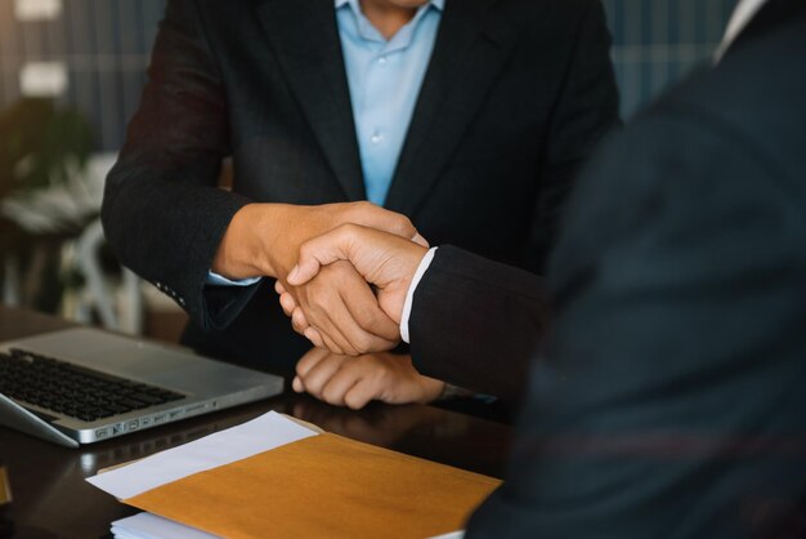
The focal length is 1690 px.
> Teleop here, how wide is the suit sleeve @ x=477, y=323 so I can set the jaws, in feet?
0.5
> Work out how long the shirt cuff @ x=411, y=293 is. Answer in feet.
0.3
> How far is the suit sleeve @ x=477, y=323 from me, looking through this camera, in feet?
4.6
